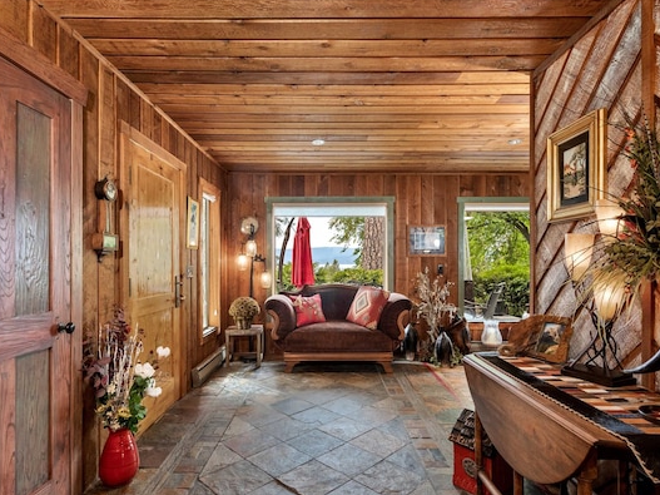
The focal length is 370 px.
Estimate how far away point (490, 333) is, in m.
4.703
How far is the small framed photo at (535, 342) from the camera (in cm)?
175.9
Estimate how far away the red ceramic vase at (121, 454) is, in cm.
195.2
